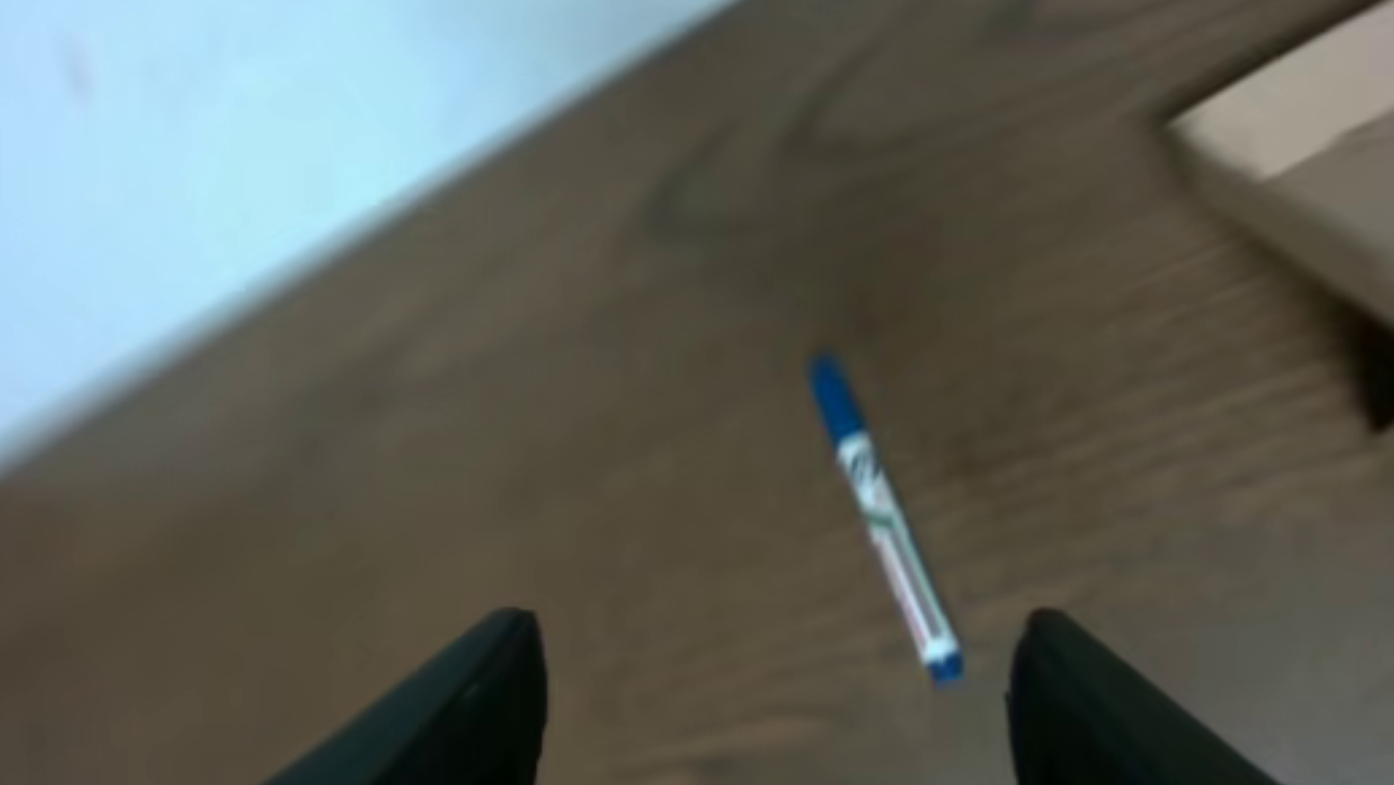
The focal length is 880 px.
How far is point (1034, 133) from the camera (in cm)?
39.1
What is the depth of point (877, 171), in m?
0.413
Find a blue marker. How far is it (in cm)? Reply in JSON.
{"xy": [891, 538], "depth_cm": 35.0}
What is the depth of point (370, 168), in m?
0.483
